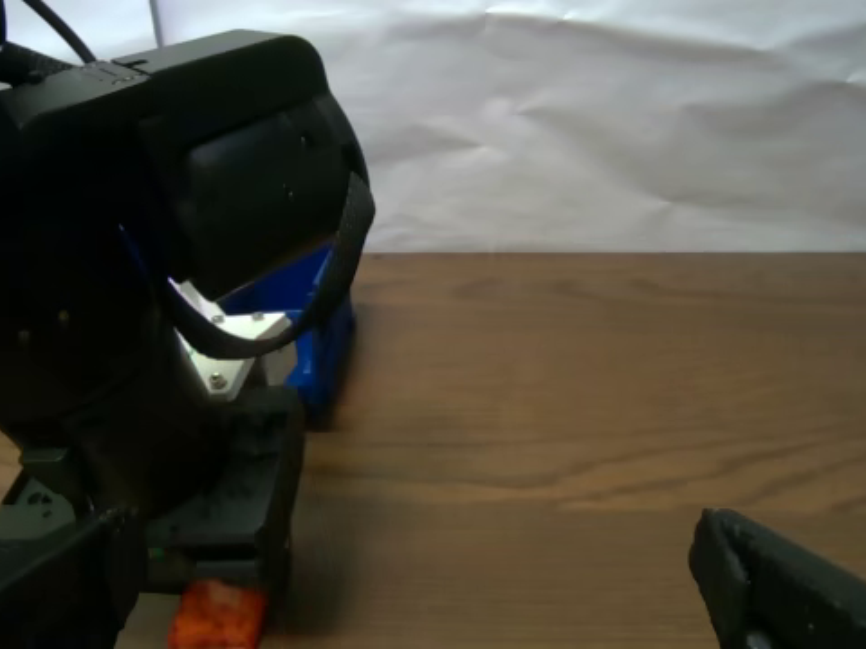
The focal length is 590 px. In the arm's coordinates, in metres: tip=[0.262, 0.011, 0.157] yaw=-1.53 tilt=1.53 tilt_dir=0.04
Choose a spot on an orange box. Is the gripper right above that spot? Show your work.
Orange box: at (221, 617)
Where the gripper would land: below the picture
Error right in the picture ≈ -0.088 m
Error up in the picture ≈ 0.074 m
Picture right, in the arm's axes = (cos(yaw), sin(yaw)) = (cos(-1.53), sin(-1.53)) = (0.041, -0.999)
Picture up, in the arm's axes = (-sin(yaw), cos(yaw)) = (0.999, 0.041)
Move = error right × picture right + error up × picture up = -0.088 × (0.041, -0.999) + 0.074 × (0.999, 0.041) = (0.070, 0.091) m
Target = tip + move = (0.262, 0.011) + (0.070, 0.091) = (0.332, 0.102) m
Length of the move = √(0.070² + 0.091²) = 0.115 m
Lined up (within 0.02 m)? 0.115 ≥ 0.02, so no
